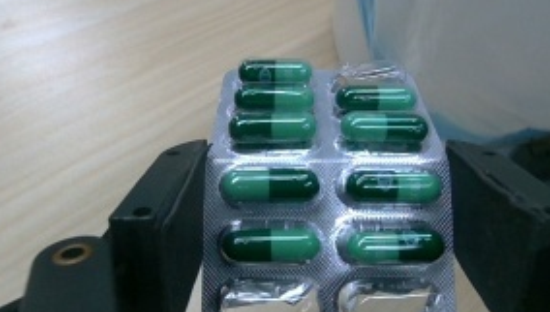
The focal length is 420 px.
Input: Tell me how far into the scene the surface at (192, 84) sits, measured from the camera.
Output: About 28.7 cm from the camera.
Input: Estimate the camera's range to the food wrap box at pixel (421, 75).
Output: I'd need a view that shows the food wrap box, and this one doesn't.
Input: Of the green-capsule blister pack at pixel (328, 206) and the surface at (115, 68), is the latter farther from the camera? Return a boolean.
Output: true
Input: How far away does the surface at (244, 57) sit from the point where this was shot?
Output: It's 30.3 cm away.
